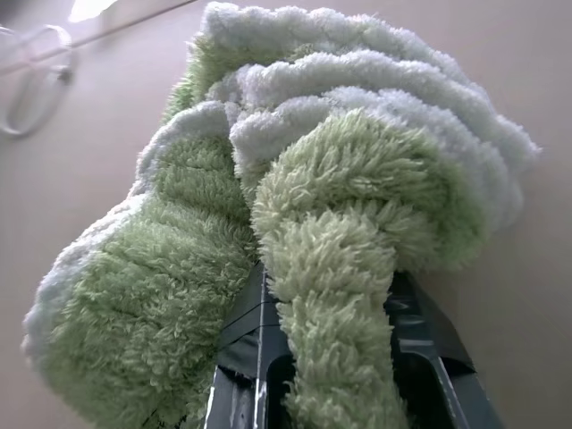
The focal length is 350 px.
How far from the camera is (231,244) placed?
0.09 metres

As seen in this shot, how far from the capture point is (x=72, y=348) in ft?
0.24

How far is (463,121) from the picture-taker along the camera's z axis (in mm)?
77

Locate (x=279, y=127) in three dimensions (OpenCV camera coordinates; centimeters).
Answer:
(-0.1, -1.9, 7.6)

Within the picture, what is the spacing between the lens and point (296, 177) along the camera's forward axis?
6.5 centimetres

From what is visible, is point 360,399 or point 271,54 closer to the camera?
point 360,399

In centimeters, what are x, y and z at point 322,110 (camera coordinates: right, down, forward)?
(0.9, -2.2, 7.4)

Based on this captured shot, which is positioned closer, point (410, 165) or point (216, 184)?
point (410, 165)

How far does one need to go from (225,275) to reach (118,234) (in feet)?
0.09

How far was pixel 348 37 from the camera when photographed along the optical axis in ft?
0.30

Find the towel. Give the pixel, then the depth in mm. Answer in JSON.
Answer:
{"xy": [295, 205], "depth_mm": 64}

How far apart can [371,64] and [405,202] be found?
0.115 feet

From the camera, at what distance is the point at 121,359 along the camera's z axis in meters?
0.07

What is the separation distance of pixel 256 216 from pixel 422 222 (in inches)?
1.25

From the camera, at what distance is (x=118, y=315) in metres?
0.08

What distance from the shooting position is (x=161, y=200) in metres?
0.10
